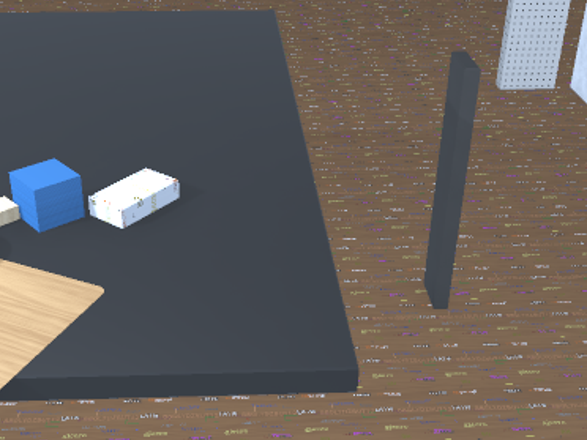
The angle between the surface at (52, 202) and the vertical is 0°.
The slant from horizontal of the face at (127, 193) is 0°.
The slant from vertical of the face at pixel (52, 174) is 89°.
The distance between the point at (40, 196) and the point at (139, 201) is 0.11 m.
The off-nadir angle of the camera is 61°.
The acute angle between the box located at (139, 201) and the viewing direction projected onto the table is 35°.
